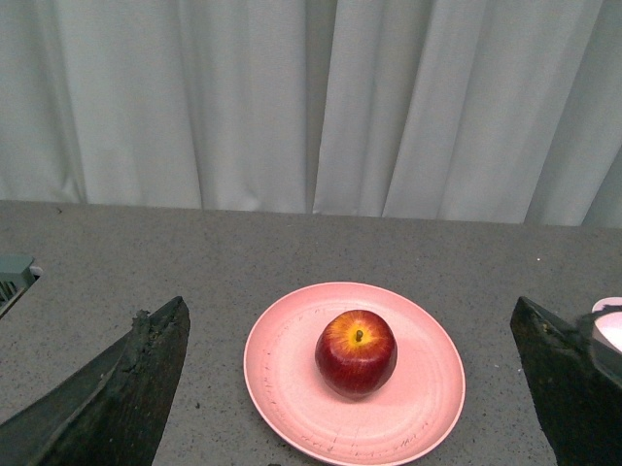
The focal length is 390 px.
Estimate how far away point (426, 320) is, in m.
0.456
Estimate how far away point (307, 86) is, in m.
0.597
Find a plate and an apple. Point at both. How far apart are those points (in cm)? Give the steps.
Plate: pixel (390, 427), depth ≈ 36.7 cm
Apple: pixel (357, 345), depth ≈ 35.9 cm
Offset in the image plane ≈ 8.7 cm
Depth offset = 36.7 − 35.9 = 0.8 cm
Total distance = √(offset in the image plane² + depth offset²) = √(8.7² + 0.8²) = 8.7 cm
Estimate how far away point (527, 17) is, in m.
0.532
